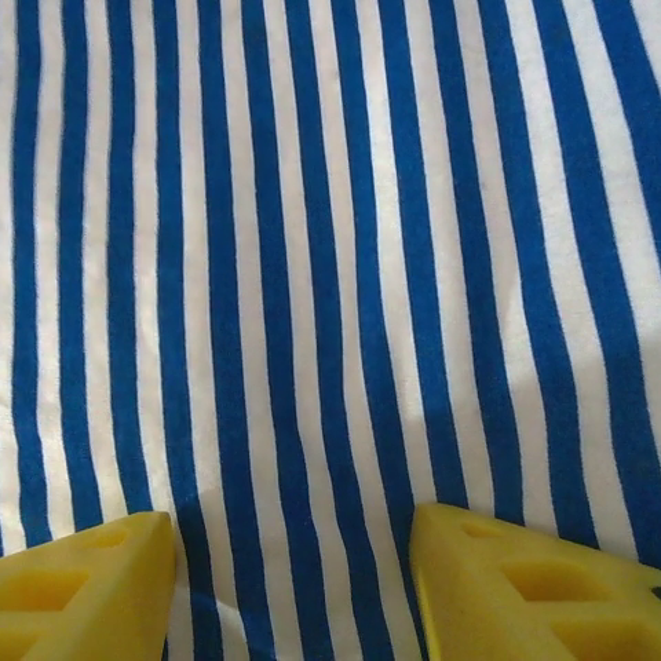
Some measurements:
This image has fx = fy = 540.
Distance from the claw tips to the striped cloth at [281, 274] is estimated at 4.5 centimetres.
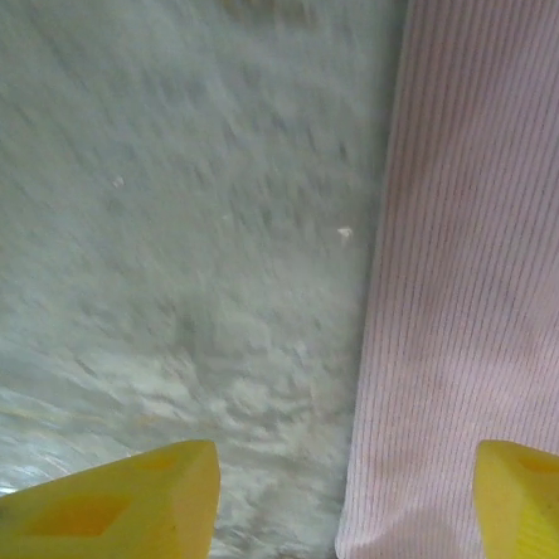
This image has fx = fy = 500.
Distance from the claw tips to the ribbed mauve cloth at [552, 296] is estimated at 5.8 centimetres.
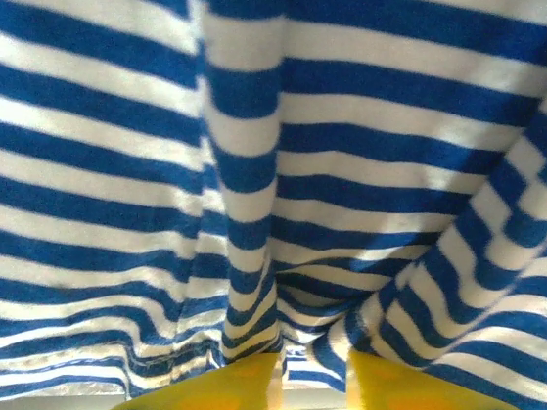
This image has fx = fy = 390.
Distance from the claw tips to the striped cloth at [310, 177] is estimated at 5.1 centimetres.
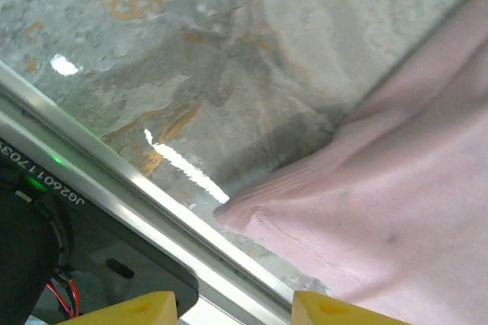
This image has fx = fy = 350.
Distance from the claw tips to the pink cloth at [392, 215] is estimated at 12.1 centimetres.
